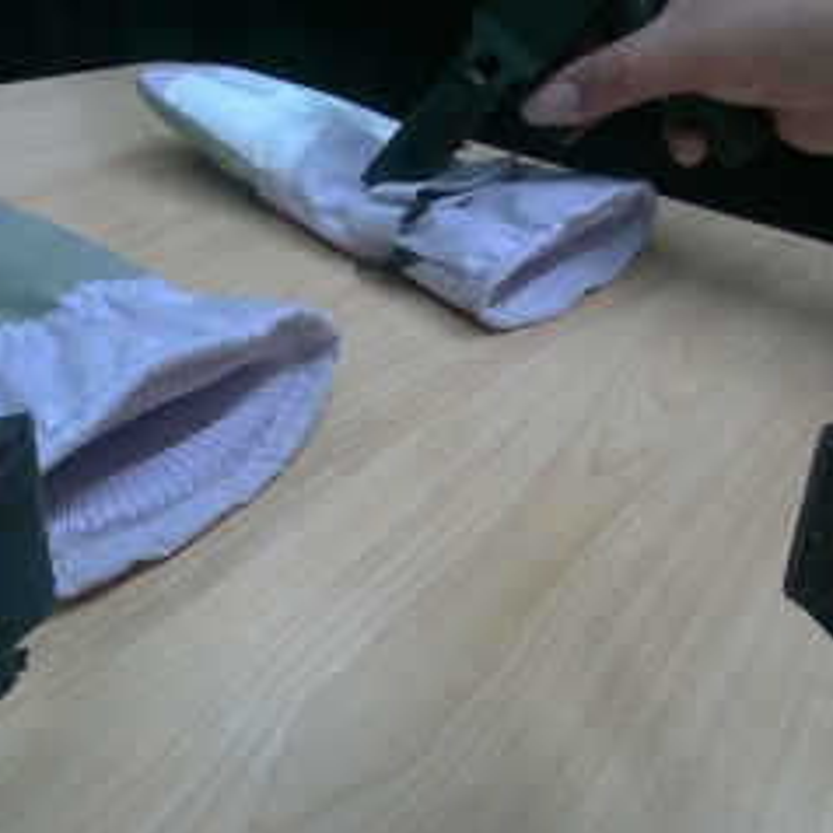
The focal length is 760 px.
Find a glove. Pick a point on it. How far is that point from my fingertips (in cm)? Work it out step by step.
Where the fingertips would meet: pixel (411, 471), depth ≈ 11.4 cm
Glove: pixel (512, 236), depth ≈ 27.0 cm
Forward = object depth - fingertip depth = 27.0 - 11.4 = 15.6 cm
Right of the fingertips ≈ 4.9 cm
Down from the fingertips ≈ -7.3 cm
Distance = √(forward² + right² + down²) = √(15.6² + 4.9² + (-7.3)²) = 17.9 cm
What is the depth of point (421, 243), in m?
0.283
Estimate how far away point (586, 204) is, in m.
0.281
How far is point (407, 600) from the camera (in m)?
0.168
